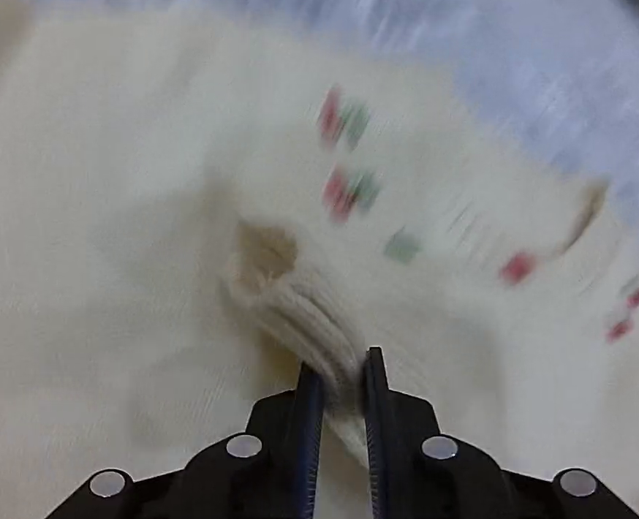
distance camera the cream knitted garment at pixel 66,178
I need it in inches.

6

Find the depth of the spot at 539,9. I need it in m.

0.38

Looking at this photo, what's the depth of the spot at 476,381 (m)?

0.20

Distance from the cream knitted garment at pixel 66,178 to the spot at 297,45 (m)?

0.14

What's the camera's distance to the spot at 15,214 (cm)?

15

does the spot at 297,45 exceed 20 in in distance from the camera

No.

